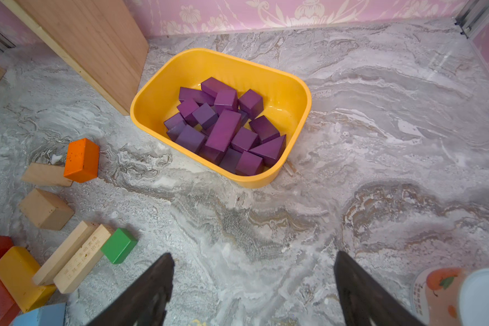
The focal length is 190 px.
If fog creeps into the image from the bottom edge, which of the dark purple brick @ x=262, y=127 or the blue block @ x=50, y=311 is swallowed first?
the blue block

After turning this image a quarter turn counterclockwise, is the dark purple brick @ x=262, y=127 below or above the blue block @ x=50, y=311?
above

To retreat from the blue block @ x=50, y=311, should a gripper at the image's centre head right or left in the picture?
right

